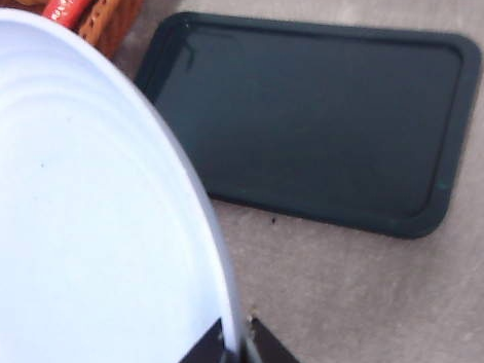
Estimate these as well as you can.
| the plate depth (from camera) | 177 millimeters |
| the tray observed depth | 360 millimeters |
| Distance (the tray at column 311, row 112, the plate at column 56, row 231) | 243 millimeters |
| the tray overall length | 276 millimeters |
